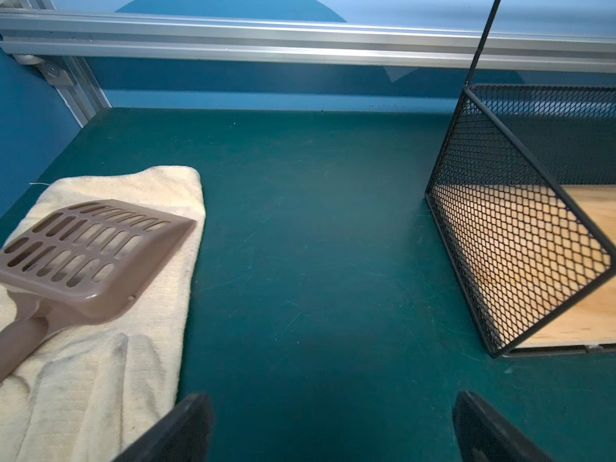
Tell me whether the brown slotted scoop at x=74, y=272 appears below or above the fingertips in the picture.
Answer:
above
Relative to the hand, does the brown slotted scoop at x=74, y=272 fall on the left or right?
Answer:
left
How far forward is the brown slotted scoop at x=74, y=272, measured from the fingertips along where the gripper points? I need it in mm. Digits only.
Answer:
72
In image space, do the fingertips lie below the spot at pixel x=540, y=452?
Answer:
no
